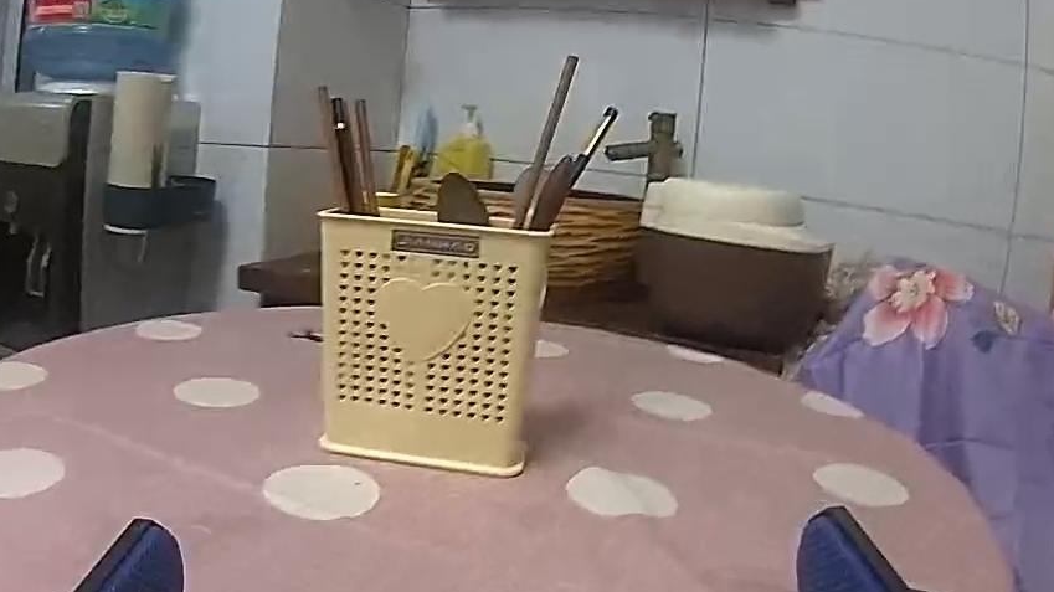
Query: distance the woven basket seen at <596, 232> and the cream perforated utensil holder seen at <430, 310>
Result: 57.8cm.
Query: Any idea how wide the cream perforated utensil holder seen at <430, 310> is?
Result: 13.0cm.
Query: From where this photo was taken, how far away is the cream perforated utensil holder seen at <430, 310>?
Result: 45.3cm.
